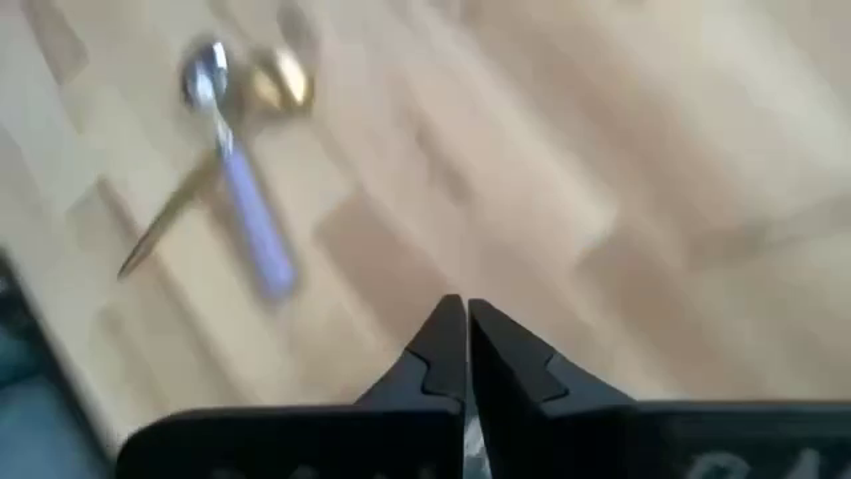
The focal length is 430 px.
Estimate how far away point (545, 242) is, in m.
0.213
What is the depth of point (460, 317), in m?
0.090
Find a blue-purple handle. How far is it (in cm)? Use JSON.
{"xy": [273, 264], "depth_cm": 23.0}
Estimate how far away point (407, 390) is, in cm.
6.1
